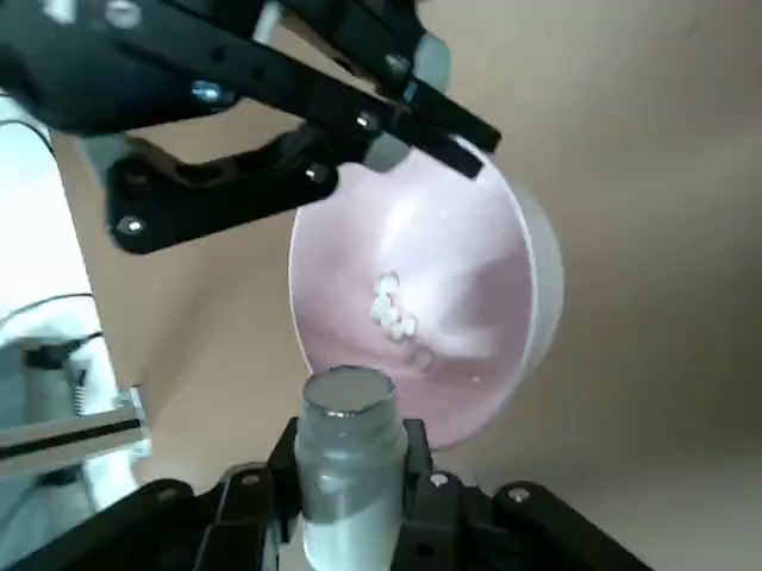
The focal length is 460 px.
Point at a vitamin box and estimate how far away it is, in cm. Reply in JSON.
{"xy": [353, 483], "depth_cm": 11.6}
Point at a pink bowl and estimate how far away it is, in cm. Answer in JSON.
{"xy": [411, 273], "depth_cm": 21.1}
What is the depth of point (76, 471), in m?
0.523
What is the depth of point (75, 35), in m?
0.089
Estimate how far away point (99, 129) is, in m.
0.101
